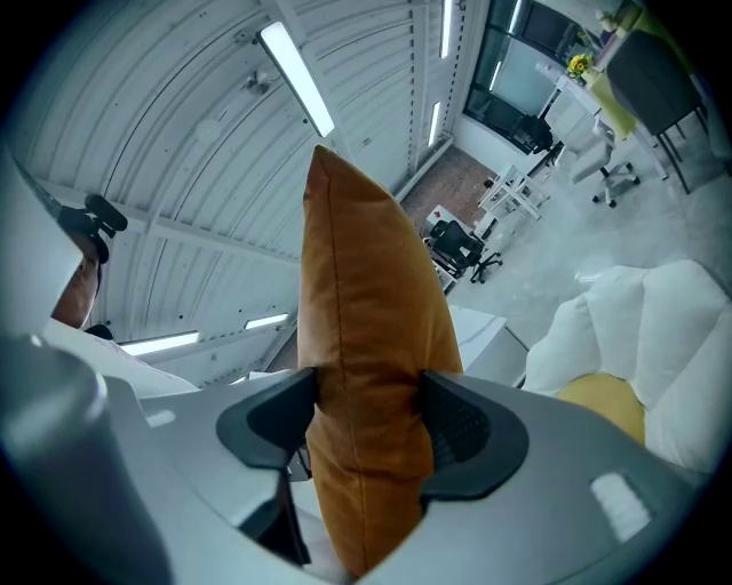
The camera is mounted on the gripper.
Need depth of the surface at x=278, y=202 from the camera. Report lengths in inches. 81.5 in.
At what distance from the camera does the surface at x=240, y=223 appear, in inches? 71.2 in.
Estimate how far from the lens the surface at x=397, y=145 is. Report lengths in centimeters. 309.7 cm.
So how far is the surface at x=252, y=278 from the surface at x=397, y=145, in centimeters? 388.7 cm.
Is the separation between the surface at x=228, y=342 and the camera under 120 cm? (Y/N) N.
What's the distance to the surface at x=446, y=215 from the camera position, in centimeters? 376.1 cm.
